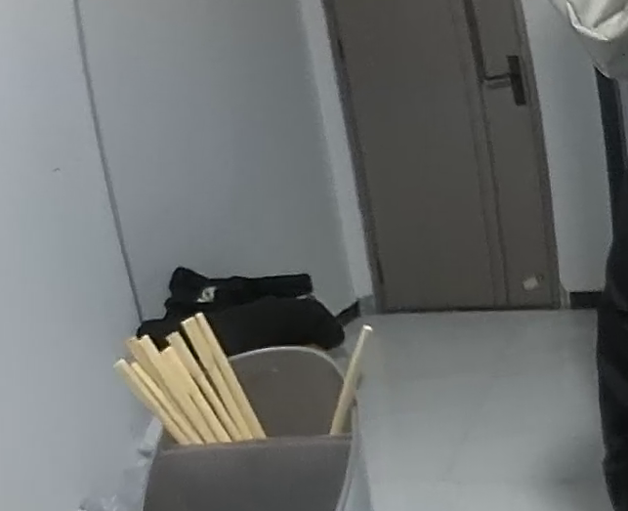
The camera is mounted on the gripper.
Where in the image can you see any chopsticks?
(191, 387)
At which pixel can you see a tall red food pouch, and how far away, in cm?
There isn't a tall red food pouch in this view.
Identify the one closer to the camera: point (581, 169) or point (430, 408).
Point (430, 408) is the nearer one.
